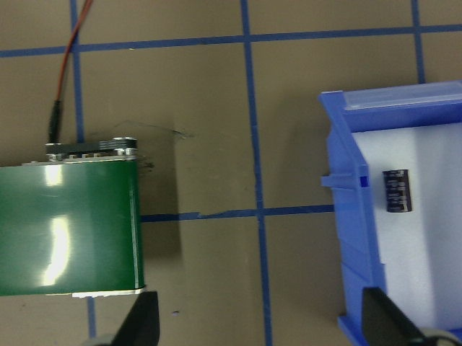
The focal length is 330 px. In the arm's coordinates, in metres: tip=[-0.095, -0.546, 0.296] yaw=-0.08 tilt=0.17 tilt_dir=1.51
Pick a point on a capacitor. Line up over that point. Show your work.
Capacitor: at (397, 178)
Where the gripper would land: (243, 232)
Error right in the picture ≈ 0.191 m
Error up in the picture ≈ 0.067 m
Picture right, in the arm's axes = (cos(yaw), sin(yaw)) = (cos(-0.08), sin(-0.08)) = (0.997, -0.080)
Picture up, in the arm's axes = (-sin(yaw), cos(yaw)) = (0.080, 0.997)
Move = error right × picture right + error up × picture up = 0.191 × (0.997, -0.080) + 0.067 × (0.080, 0.997) = (0.196, 0.052) m
New position = tip + move = (-0.095, -0.546) + (0.196, 0.052) = (0.101, -0.494) m
Distance to move = √(0.196² + 0.052²) = 0.203 m
Already lined up (within 0.02 m)? 0.203 ≥ 0.02, so no
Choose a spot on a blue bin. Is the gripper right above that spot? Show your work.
Blue bin: at (434, 104)
Where the gripper would land: (243, 232)
Error right in the picture ≈ 0.232 m
Error up in the picture ≈ 0.155 m
Picture right, in the arm's axes = (cos(yaw), sin(yaw)) = (cos(-0.08), sin(-0.08)) = (0.997, -0.080)
Picture up, in the arm's axes = (-sin(yaw), cos(yaw)) = (0.080, 0.997)
Move = error right × picture right + error up × picture up = 0.232 × (0.997, -0.080) + 0.155 × (0.080, 0.997) = (0.244, 0.136) m
New position = tip + move = (-0.095, -0.546) + (0.244, 0.136) = (0.149, -0.410) m
Distance to move = √(0.244² + 0.136²) = 0.279 m
Lined up (within 0.02 m)? 0.279 ≥ 0.02, so no
